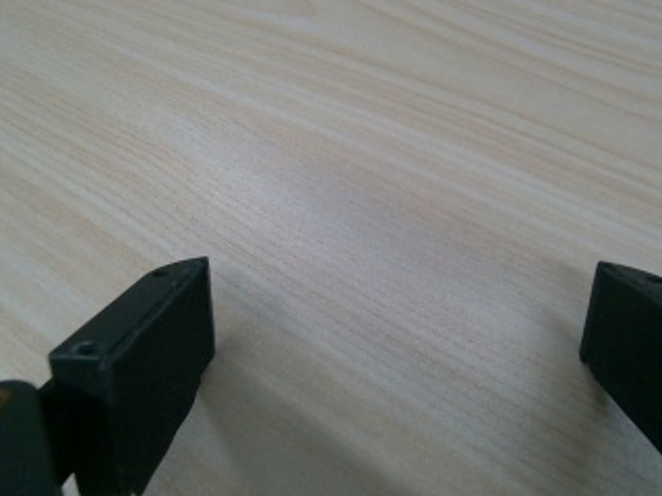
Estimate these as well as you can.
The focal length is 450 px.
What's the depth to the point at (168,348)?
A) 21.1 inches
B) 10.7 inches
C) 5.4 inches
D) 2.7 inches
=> D) 2.7 inches
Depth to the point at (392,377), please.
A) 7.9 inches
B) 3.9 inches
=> B) 3.9 inches
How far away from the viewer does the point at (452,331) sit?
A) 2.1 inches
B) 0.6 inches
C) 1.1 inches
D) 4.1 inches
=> D) 4.1 inches
